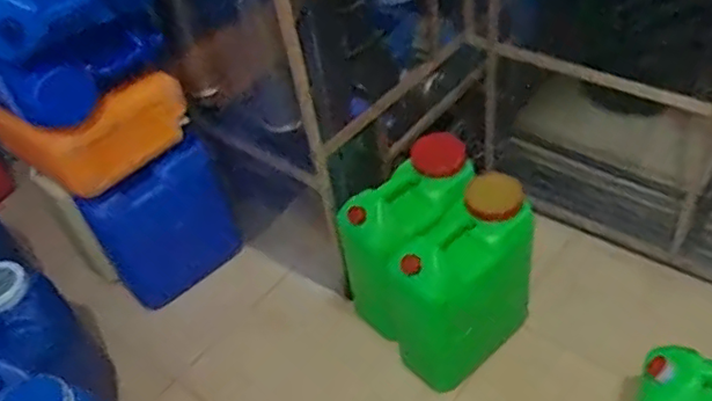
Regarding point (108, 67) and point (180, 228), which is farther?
point (180, 228)

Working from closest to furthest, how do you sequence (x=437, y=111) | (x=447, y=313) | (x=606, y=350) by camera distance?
(x=447, y=313)
(x=606, y=350)
(x=437, y=111)

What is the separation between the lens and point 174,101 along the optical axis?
1.578 metres

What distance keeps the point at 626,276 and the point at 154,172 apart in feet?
4.065

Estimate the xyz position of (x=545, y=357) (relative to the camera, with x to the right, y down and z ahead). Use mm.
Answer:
(430, 355, 1465)

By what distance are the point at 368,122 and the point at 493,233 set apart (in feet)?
1.271

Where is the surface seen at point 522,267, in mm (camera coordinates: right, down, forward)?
(369, 147, 1441)

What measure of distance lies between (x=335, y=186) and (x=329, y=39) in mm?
386

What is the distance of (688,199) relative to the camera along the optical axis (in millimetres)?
1531

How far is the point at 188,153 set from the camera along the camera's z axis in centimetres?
163.6

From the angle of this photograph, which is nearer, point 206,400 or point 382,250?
point 382,250

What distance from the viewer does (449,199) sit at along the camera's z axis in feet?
4.653

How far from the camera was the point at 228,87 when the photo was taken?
1.653m

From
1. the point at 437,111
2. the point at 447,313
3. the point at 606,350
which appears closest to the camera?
the point at 447,313

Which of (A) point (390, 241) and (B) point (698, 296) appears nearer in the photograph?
(A) point (390, 241)

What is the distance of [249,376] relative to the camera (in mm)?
1762

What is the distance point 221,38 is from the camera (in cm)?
155.3

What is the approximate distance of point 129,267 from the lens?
1683mm

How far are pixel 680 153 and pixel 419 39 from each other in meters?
0.746

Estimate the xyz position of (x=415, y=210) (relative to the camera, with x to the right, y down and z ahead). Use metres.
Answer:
(0.127, 0.021, 1.410)

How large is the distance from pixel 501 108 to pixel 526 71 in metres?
0.119

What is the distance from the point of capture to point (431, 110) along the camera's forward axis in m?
1.628

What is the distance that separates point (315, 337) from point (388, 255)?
49.4cm
